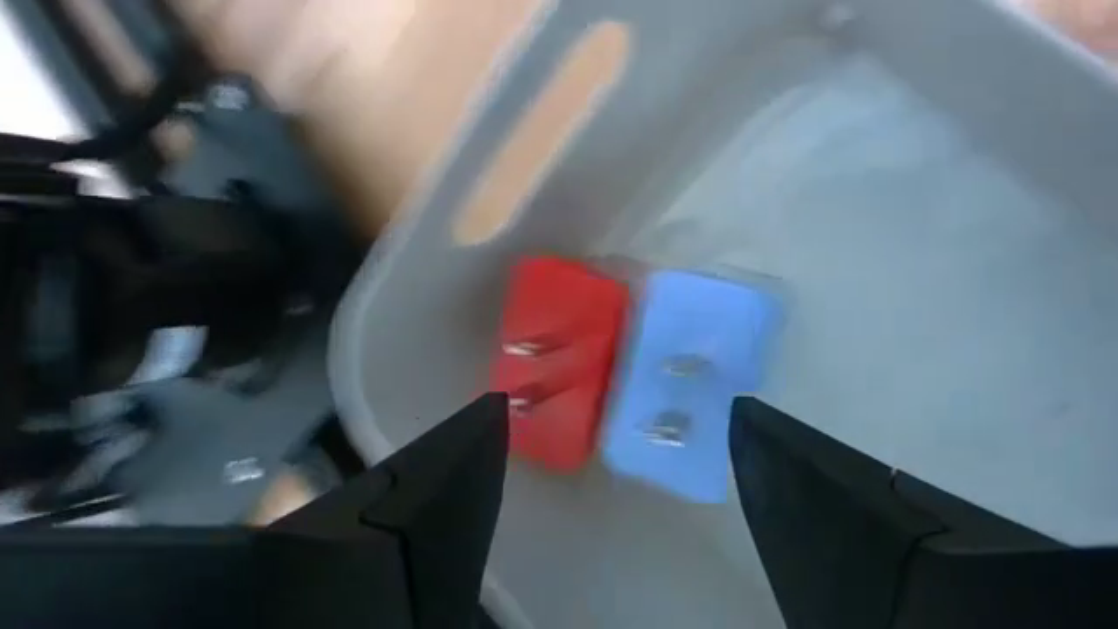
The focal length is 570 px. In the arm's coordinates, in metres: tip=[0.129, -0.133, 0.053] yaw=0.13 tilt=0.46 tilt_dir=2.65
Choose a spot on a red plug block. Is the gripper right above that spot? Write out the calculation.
Red plug block: at (565, 303)
Spot straight below the gripper: (683, 363)
Error right in the picture: about -0.019 m
Error up in the picture: about 0.021 m
Picture right, in the arm's axes = (cos(yaw), sin(yaw)) = (cos(0.13), sin(0.13)) = (0.992, 0.130)
Picture up, in the arm's axes = (-sin(yaw), cos(yaw)) = (-0.130, 0.992)
Move = error right * picture right + error up * picture up = -0.019 * (0.992, 0.130) + 0.021 * (-0.130, 0.992) = (-0.022, 0.018) m
New position = tip + move = (0.129, -0.133) + (-0.022, 0.018) = (0.107, -0.115) m
Distance to move = sqrt((-0.022)^2 + 0.018^2) = 0.028 m
Lined up (within 0.02 m)? 0.028 >= 0.02, so no
